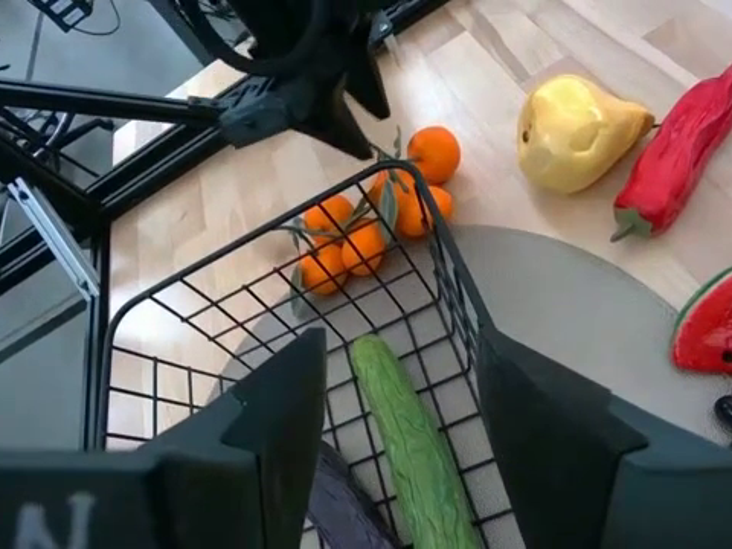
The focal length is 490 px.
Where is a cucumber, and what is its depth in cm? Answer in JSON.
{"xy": [433, 504], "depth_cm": 27.3}
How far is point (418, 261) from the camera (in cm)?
39.1
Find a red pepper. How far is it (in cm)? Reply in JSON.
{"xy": [700, 121], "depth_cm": 31.5}
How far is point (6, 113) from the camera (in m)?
0.535
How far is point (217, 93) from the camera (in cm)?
65.9
